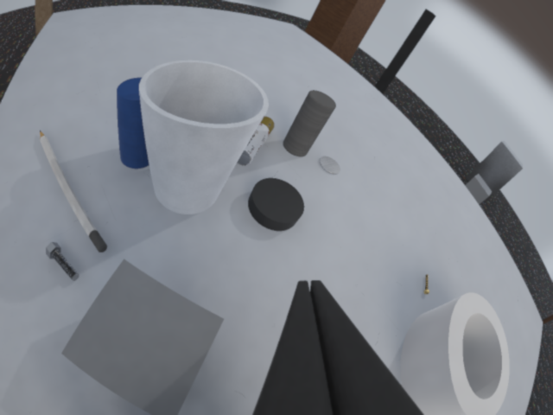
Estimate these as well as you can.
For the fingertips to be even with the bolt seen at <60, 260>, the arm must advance 13 millimetres.
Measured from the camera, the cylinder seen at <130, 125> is 148 millimetres away.
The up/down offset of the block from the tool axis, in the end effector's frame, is 14 millimetres down.
